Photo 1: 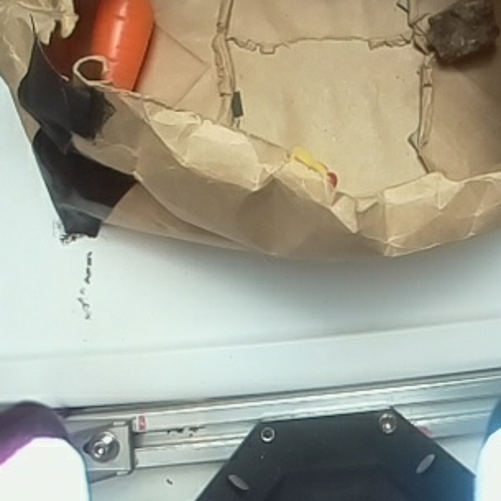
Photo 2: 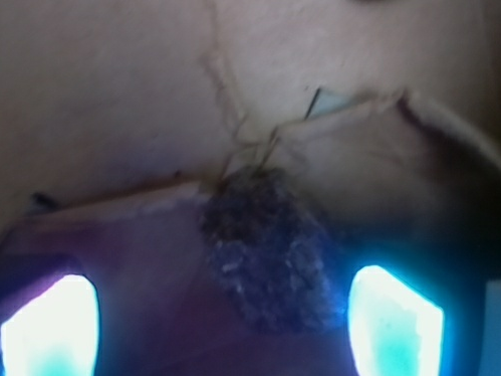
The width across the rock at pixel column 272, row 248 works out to 2.6 cm.
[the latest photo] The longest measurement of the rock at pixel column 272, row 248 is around 3.9 cm.
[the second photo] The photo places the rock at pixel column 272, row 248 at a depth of 7.0 cm.
